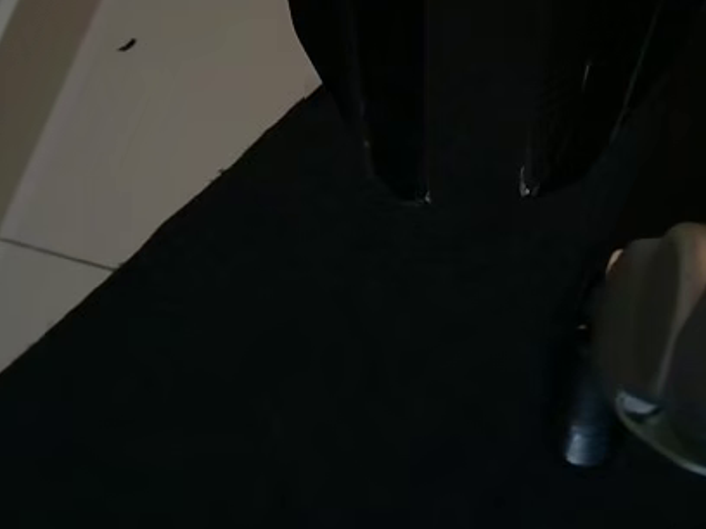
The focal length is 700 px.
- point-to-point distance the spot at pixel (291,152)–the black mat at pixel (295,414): 0.224 m.
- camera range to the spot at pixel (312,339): 0.609 m.
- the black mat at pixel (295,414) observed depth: 0.602 m.
